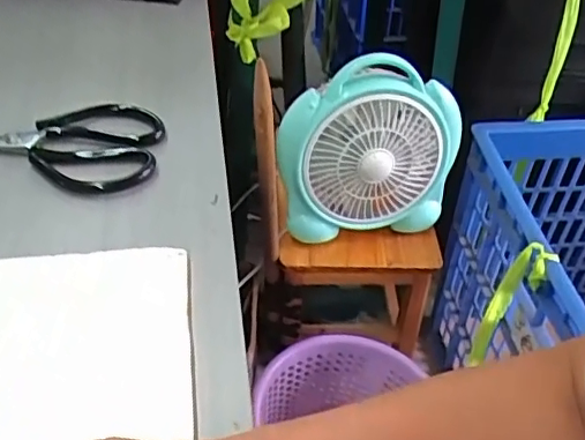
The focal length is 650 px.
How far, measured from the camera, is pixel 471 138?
1014 millimetres

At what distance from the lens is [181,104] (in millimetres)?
606

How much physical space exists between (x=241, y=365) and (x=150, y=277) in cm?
9.5

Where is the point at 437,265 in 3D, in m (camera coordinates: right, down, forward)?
(0.199, 0.062, 0.888)

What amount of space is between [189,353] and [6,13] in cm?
48.6

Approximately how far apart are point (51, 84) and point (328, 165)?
1.145 feet

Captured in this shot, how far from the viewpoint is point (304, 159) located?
821mm

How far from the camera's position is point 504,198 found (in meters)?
0.92

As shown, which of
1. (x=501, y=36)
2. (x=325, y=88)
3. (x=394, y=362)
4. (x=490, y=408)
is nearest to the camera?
(x=490, y=408)

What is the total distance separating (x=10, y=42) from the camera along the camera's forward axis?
675 millimetres

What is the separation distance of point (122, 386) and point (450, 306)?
35.05 inches

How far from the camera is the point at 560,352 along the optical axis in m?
0.39

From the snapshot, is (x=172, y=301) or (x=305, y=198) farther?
(x=305, y=198)

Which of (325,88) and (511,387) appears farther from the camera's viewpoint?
(325,88)

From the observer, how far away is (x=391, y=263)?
0.89m

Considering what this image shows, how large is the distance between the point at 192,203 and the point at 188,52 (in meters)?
0.22

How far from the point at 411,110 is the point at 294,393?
1.425 feet

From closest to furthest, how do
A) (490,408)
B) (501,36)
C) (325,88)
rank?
(490,408)
(325,88)
(501,36)

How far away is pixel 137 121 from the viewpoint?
564 millimetres

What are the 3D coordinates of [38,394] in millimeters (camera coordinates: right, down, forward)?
(-143, 98, 363)

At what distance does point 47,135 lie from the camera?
1.768 feet

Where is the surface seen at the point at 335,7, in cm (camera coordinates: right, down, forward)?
(11.4, -56.5, 175.2)
